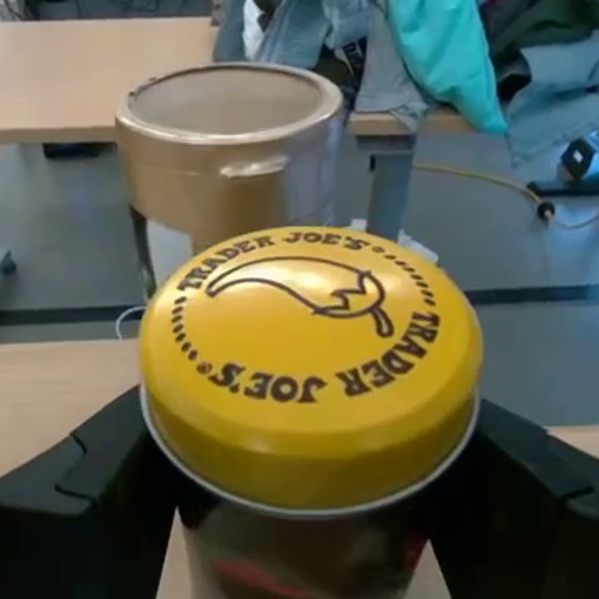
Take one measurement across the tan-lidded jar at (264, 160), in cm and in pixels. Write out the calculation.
Actual span ≈ 5.5 cm
Edge pixels: (131, 189), (338, 145)
Apparent span = √((338 − 131)² + (189 − 145)²) = 212 px
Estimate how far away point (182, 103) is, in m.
0.15
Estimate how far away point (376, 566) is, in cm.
8.1
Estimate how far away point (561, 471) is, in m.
0.06
